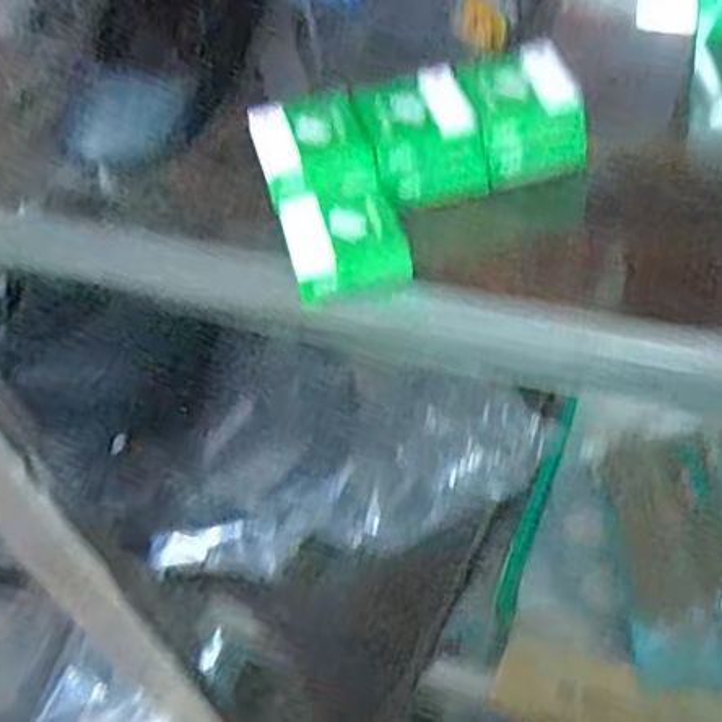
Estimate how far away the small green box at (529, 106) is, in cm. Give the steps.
Opposite edges: (518, 47), (556, 178)
Actual size ≈ 6.0 cm
Size in the image = √((556 - 518)² + (178 - 47)²) = 136 px
Focal length ≈ 930 px
Distance from the camera = focal length × actual size / size in the image = 930 × 6.0 / 136 = 41.0 cm
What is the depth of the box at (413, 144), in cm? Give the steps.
Opposite edges: (404, 75), (446, 203)
Actual size ≈ 5.9 cm
Size in the image = √((446 - 404)² + (203 - 75)²) = 135 px
Distance from the camera = focal length × actual size / size in the image = 930 × 5.9 / 135 = 40.6 cm
